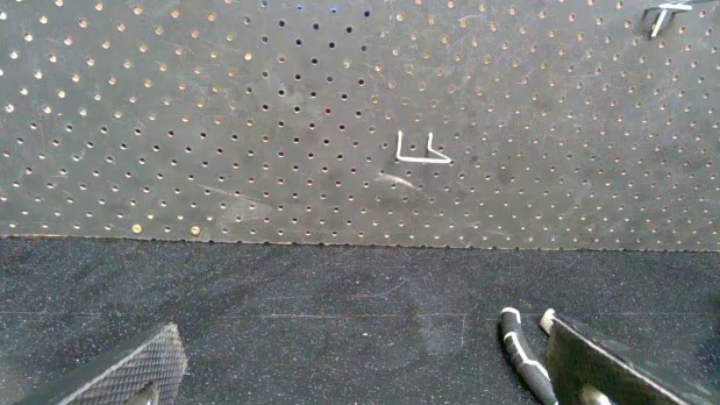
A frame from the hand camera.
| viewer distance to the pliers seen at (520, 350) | 272 mm |
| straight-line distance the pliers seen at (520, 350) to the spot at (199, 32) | 335 mm |
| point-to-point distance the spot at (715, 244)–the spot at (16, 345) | 664 mm |
